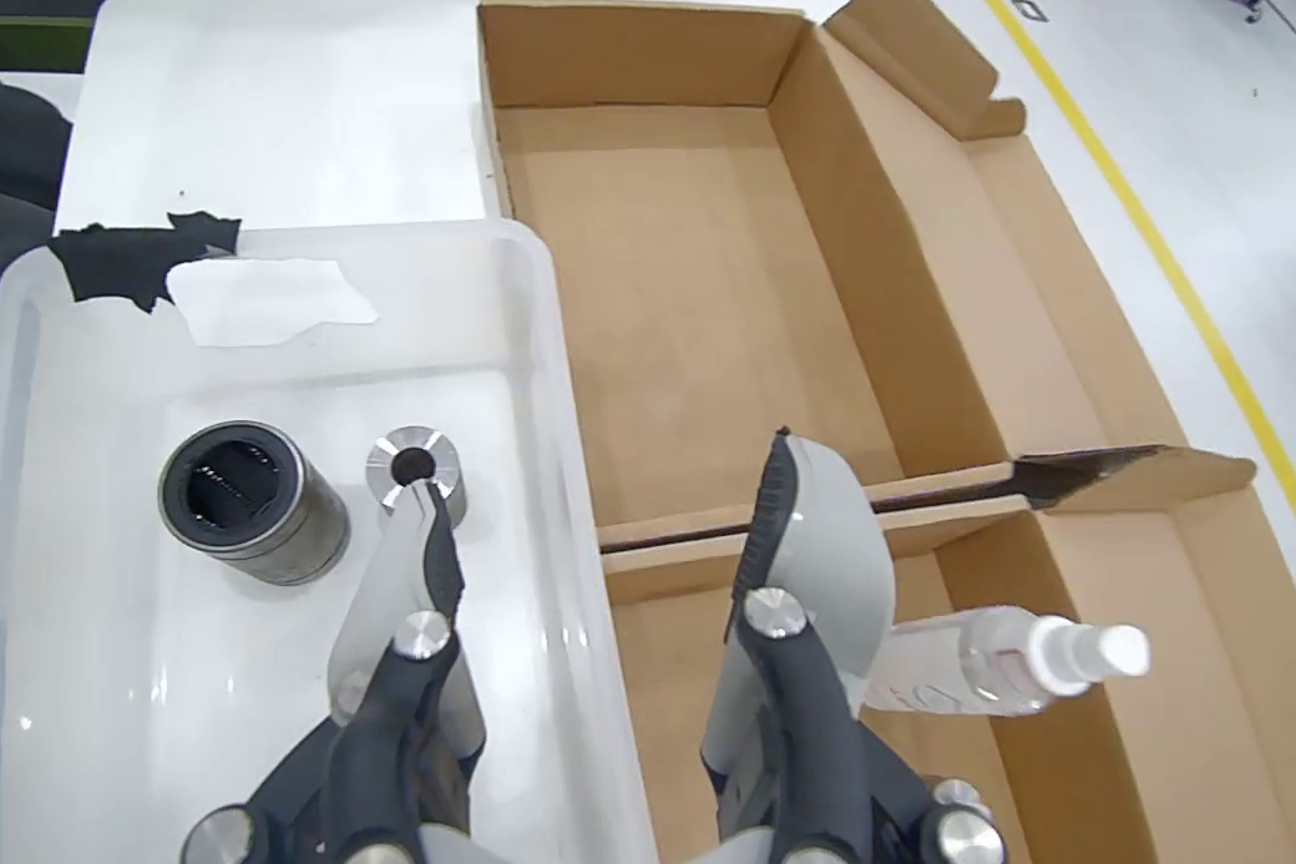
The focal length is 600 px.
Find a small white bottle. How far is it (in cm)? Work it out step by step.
Pixel: (991, 658)
Opposite edges: (1006, 606), (1006, 715)
Apparent size = 715 - 606 = 109 px
True size ≈ 3.9 cm
Distance from the camera = focal length * true size / apparent size = 600 * 3.9 / 109 = 21.5 cm
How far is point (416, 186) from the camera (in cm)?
35.9
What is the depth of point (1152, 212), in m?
1.53
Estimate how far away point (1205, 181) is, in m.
1.66
